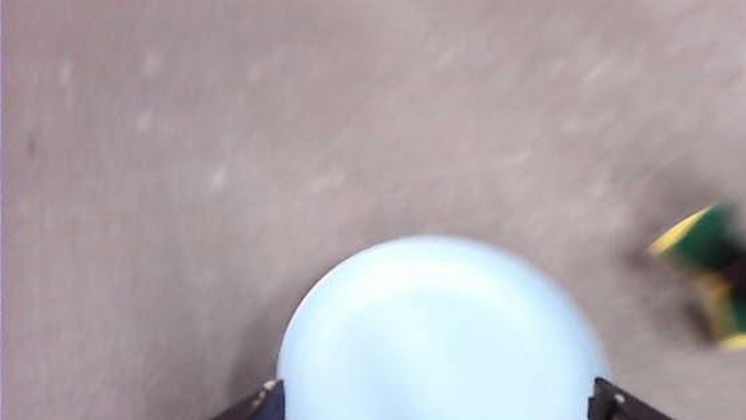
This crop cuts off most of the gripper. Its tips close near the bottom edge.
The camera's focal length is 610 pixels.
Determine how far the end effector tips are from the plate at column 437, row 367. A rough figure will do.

25 centimeters

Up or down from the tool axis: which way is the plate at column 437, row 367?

down

